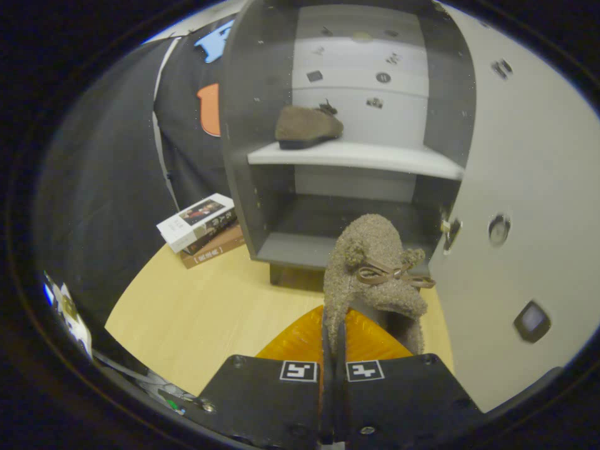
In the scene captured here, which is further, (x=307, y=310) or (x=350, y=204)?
(x=350, y=204)

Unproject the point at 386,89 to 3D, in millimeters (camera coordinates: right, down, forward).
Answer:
(192, -388, 360)

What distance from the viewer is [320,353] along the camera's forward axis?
0.269ft

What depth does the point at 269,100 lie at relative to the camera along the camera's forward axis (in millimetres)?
338

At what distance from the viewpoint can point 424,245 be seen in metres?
0.369

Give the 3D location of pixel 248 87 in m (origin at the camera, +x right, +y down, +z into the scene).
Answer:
(-0.098, -0.264, 0.260)

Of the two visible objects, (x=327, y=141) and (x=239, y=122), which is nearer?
(x=239, y=122)

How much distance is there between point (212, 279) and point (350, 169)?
0.526 metres

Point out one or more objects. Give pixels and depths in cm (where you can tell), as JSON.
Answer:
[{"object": "white box", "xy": [201, 229], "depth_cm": 56.4}, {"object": "shoe cabinet", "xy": [354, 157], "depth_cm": 28.1}, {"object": "orange ribbed plate", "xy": [304, 340], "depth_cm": 9.5}, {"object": "fuzzy brown shoe", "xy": [373, 275]}, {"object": "wooden table", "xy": [204, 312], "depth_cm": 41.6}]

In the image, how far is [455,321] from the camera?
0.629 feet

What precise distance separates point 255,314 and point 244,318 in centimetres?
2.8

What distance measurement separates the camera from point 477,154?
17.3cm

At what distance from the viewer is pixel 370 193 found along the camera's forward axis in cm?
57.4

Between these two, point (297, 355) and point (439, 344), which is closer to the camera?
point (297, 355)

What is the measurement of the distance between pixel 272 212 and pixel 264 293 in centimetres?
22.2

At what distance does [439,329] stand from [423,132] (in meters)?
0.539

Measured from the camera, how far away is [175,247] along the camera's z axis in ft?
1.680

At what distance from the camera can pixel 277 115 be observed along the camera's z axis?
0.386m
